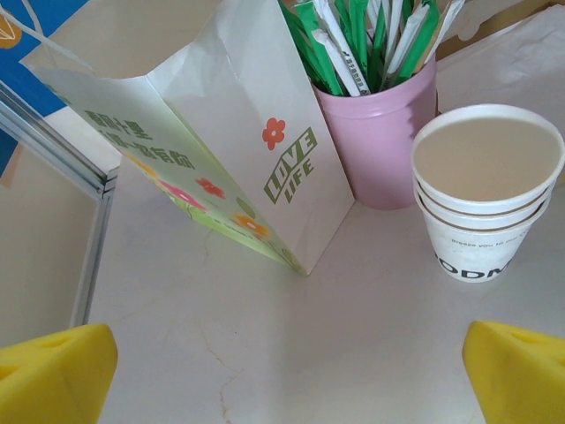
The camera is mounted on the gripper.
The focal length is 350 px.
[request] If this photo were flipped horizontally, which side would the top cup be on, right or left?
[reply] Left.
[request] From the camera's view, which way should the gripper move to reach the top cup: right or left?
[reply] Right.
